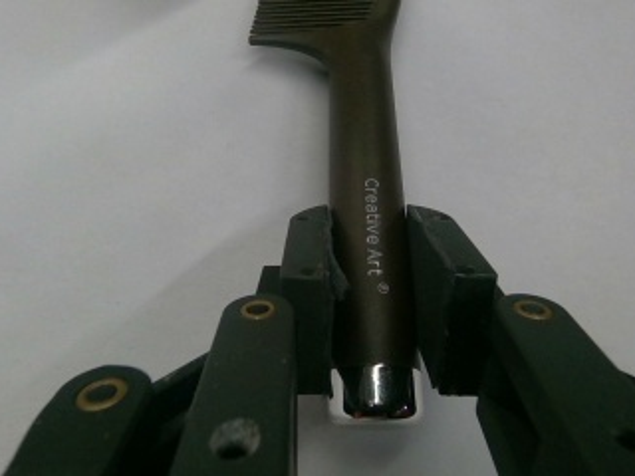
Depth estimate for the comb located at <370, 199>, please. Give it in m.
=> 0.09 metres from the camera.
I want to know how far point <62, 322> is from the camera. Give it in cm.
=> Estimated at 11 centimetres.
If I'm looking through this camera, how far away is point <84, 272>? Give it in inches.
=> The depth is 4 inches.
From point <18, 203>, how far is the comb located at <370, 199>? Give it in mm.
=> Roughly 95 millimetres in a straight line.
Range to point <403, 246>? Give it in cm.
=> 9 centimetres, roughly.
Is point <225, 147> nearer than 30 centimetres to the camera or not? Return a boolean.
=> true
